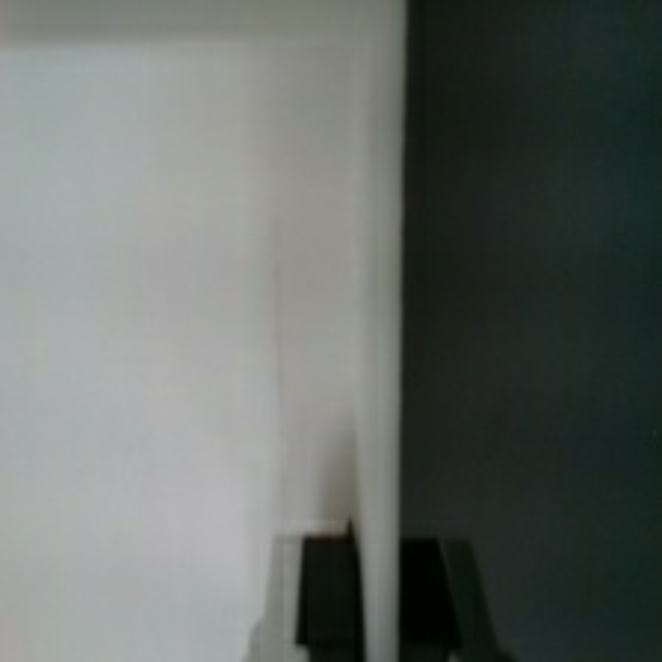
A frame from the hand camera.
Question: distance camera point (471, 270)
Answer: Close to 0.183 m.

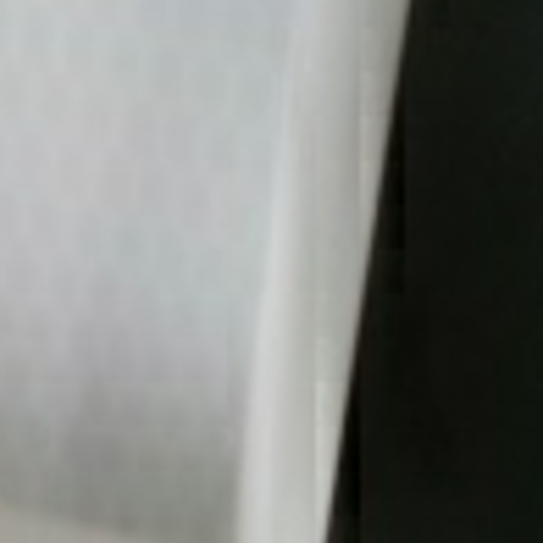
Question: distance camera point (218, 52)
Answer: Close to 0.136 m.

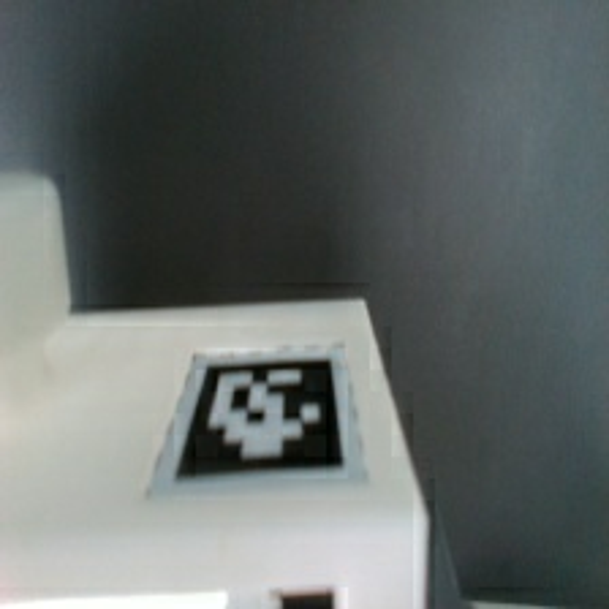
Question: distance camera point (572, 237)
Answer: Close to 0.140 m.

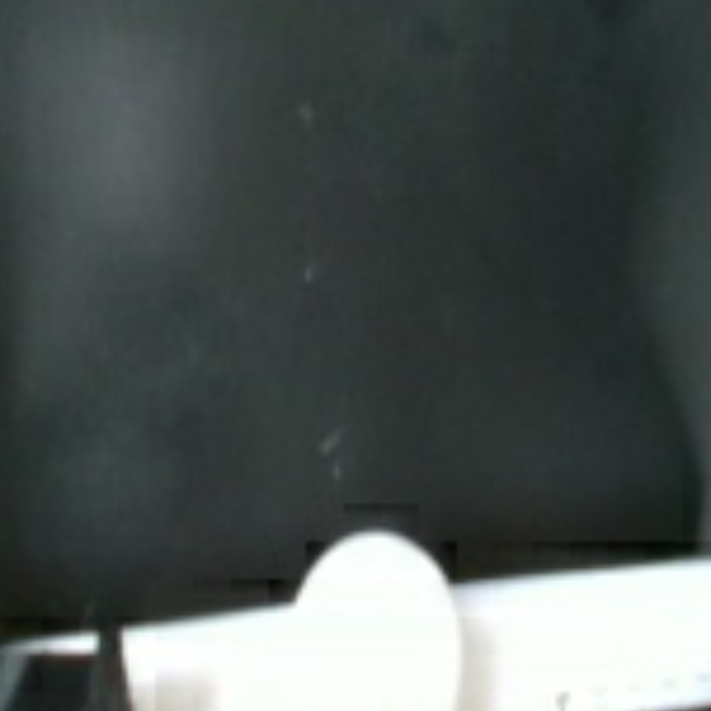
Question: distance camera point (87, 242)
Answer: Close to 0.095 m.

